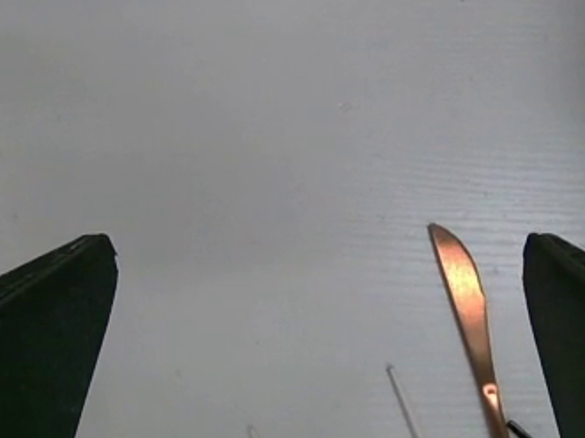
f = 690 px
camera to point (580,145) distance pls
1) 45.4 centimeters
2) 21.6 centimeters
3) 31.3 centimeters
4) 14.9 centimeters
3) 31.3 centimeters

depth of point (53,211)
1) 15.2 centimeters
2) 31.3 centimeters
3) 64.3 centimeters
4) 132.3 centimeters
2) 31.3 centimeters

Compute the depth of point (75,274) in camera coordinates.
1) 3.6 centimeters
2) 1.9 centimeters
3) 13.1 centimeters
4) 6.8 centimeters
3) 13.1 centimeters

